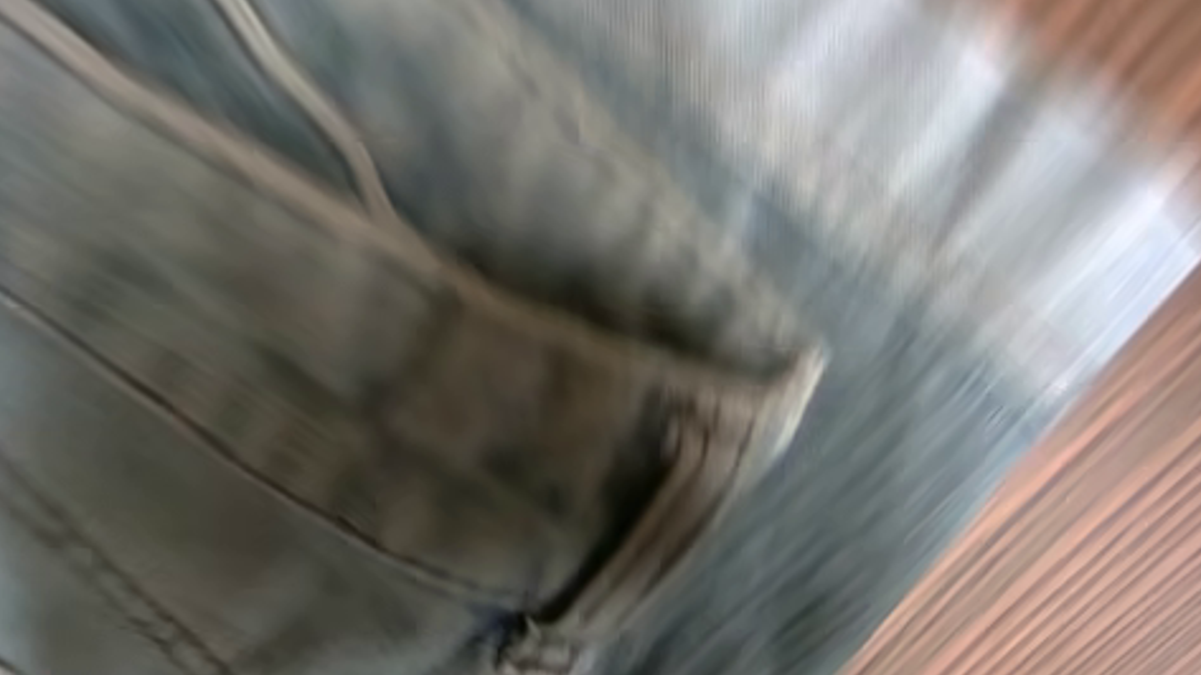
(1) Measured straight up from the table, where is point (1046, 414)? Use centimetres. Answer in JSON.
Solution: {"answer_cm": 0.0}
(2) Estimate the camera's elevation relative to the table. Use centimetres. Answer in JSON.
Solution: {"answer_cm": 14.9}
